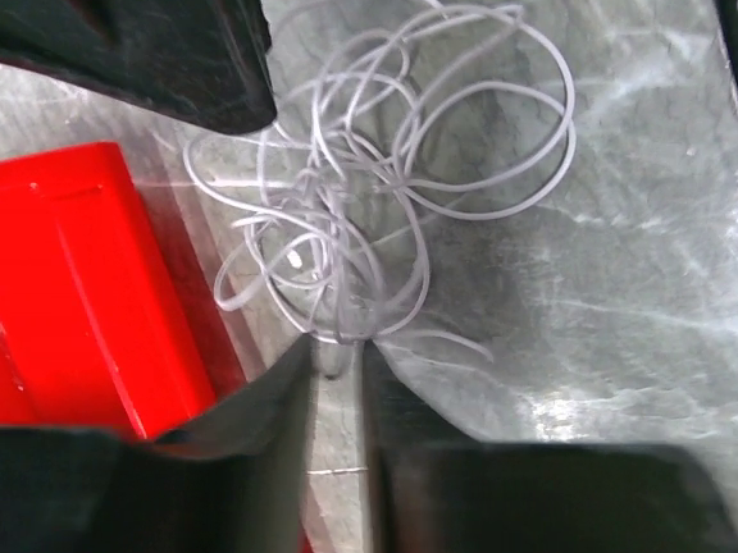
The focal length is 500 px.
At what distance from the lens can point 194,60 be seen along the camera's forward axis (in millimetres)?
90

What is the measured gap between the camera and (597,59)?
0.129 meters

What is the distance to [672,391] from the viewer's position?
0.138 metres

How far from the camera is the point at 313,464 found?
0.199 metres

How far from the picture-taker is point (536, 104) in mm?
137

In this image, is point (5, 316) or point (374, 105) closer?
point (374, 105)

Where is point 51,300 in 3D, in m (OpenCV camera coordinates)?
(-0.157, 0.012, 0.243)

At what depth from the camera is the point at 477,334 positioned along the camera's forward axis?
0.158 meters

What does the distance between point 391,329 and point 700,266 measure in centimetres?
9.0

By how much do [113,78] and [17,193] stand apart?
0.315 feet

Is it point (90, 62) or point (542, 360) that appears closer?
point (90, 62)

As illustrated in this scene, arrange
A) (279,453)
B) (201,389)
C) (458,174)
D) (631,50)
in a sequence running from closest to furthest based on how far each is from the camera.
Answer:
(279,453), (631,50), (458,174), (201,389)

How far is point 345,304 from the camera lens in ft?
0.577

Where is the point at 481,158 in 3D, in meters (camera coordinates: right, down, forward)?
(0.032, -0.034, 0.146)

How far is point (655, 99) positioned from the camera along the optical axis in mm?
126

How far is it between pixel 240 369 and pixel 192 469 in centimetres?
16.8

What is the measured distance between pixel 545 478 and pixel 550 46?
129 mm

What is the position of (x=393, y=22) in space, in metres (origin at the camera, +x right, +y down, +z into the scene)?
(0.007, -0.074, 0.147)

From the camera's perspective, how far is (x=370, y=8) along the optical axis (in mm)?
149

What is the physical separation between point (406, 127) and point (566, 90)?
4.5 centimetres

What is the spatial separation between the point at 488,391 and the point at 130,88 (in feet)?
0.424

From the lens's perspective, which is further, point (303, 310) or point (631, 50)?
point (303, 310)

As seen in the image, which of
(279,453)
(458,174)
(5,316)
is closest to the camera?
(279,453)
